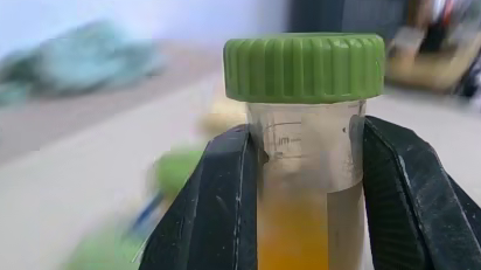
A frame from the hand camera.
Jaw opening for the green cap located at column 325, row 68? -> ~1.2 centimeters
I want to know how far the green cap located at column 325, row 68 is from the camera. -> ~8.2 centimeters
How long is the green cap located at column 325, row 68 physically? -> ~3.1 centimeters
